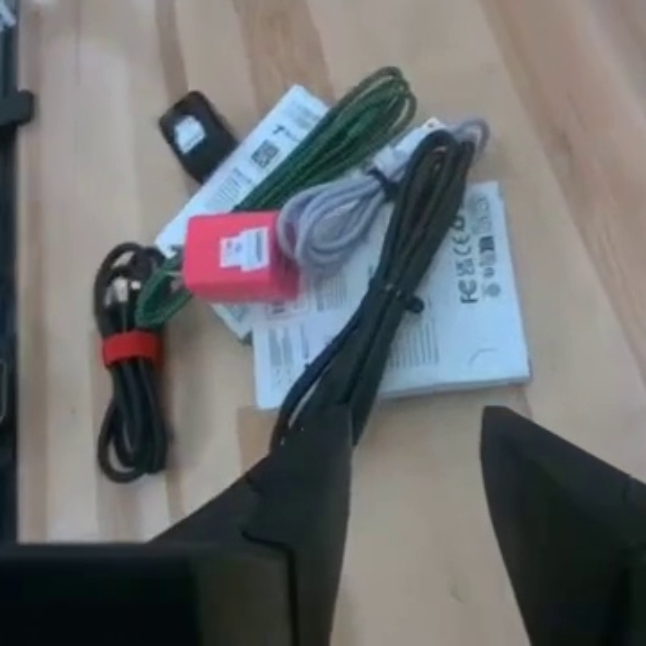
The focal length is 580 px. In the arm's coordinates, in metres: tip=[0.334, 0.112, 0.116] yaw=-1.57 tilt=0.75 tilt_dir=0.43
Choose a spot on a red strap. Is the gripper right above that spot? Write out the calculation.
Red strap: pixel (130, 347)
Spot straight below the gripper: (511, 471)
Gap right in the image ≈ -0.175 m
Gap up in the image ≈ 0.061 m
Image right, in the arm's axes = (cos(yaw), sin(yaw)) = (cos(-1.57), sin(-1.57)) = (0.001, -1.000)
Image up, in the arm's axes = (-sin(yaw), cos(yaw)) = (1.000, 0.001)
Move = gap right × image right + gap up × image up = -0.175 × (0.001, -1.000) + 0.061 × (1.000, 0.001) = (0.061, 0.175) m
Goal = tip + move = (0.334, 0.112) + (0.061, 0.175) = (0.395, 0.287) m
Distance to move = √(0.061² + 0.175²) = 0.185 m
Lined up (within 0.02 m)? 0.185 ≥ 0.02, so no
